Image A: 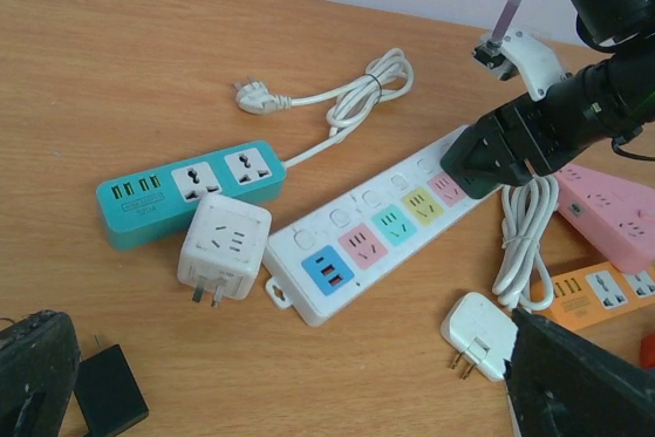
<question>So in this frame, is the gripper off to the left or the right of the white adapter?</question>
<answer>Right</answer>
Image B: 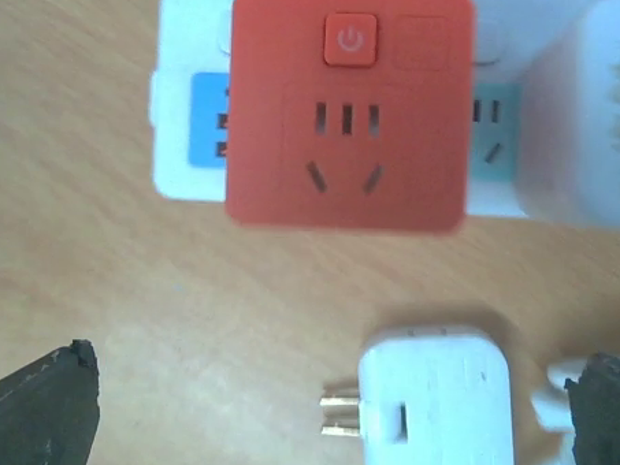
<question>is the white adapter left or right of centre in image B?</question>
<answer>Right</answer>
